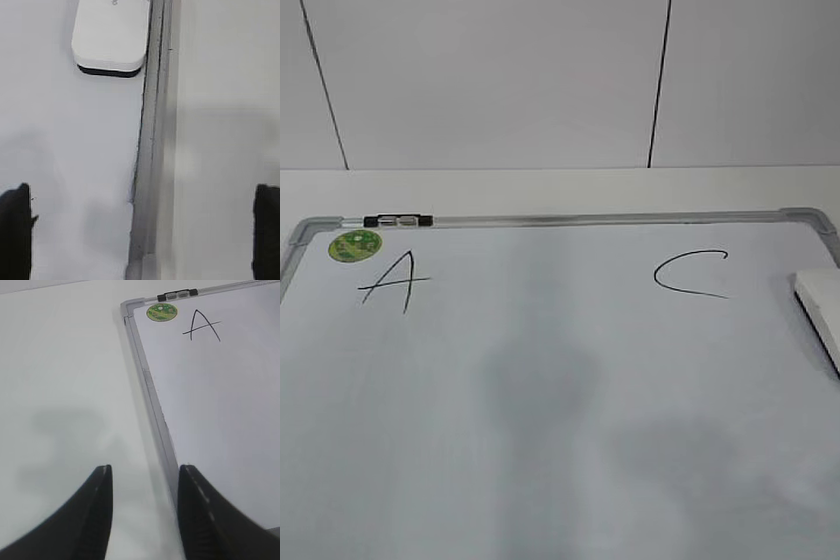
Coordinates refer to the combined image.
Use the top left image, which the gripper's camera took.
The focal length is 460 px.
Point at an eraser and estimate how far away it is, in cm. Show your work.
Pixel: (113, 17)
Edge pixels: (76, 11), (149, 20)
Apparent span = √((149 − 76)² + (20 − 11)²) = 74 px
True span ≈ 6.1 cm
Distance = focal length × true span / apparent span = 460 × 6.1 / 74 = 37.9 cm
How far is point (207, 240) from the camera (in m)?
0.318
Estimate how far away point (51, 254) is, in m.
0.296
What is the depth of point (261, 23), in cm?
44.5
